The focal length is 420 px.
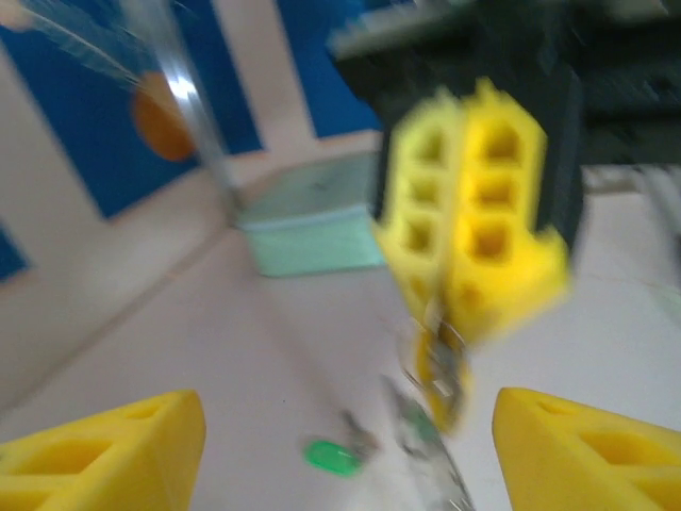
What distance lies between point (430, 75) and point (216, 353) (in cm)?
44.6

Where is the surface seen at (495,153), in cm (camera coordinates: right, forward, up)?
(4.0, 10.9, 2.6)

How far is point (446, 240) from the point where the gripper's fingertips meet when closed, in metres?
0.05

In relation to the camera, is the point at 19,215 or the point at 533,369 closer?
the point at 533,369

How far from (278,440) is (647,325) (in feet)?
1.08

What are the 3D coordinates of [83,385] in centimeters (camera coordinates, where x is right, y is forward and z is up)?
(-32.0, 51.4, -16.2)

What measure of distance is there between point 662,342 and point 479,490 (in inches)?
7.77

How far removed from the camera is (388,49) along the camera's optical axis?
0.13 metres

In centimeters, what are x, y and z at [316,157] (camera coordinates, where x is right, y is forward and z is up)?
(-4.6, 79.3, 18.5)

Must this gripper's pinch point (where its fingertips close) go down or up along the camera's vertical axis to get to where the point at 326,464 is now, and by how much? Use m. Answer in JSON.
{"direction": "down", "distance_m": 0.127}

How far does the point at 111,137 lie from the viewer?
2.233 feet

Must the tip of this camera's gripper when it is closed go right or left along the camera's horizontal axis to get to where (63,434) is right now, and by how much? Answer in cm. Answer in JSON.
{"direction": "left", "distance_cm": 5.1}

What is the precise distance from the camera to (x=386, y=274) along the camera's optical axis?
1.775ft

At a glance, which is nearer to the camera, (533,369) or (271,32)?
(533,369)

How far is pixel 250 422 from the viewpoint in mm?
385

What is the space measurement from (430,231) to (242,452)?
0.32m

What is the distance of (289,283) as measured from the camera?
0.59m

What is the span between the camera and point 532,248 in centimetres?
9.6

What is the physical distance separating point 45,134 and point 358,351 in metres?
0.54

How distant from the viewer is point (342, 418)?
0.36 m

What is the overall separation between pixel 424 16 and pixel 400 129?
0.122 ft

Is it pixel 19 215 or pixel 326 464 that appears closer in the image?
pixel 326 464

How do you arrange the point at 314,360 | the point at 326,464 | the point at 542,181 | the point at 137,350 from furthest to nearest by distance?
the point at 137,350
the point at 314,360
the point at 326,464
the point at 542,181

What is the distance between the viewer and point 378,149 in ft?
0.40

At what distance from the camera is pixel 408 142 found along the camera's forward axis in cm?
11.6

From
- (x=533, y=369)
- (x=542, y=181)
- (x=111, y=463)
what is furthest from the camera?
(x=533, y=369)

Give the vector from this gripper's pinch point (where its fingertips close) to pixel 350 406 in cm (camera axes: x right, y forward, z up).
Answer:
(0.7, 27.5, -9.8)
